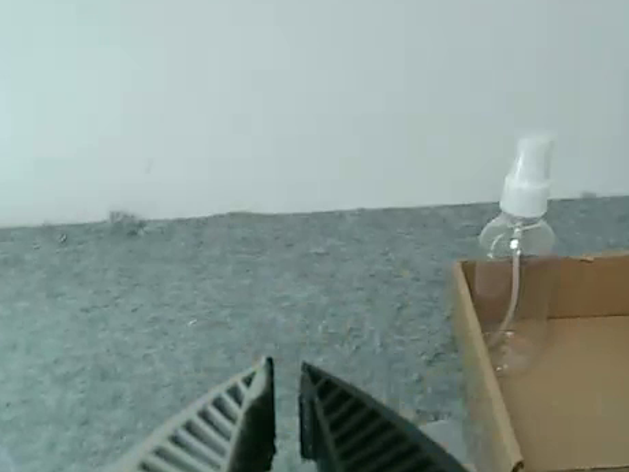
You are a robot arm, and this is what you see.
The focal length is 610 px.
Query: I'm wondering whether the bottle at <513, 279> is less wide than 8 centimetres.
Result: Yes
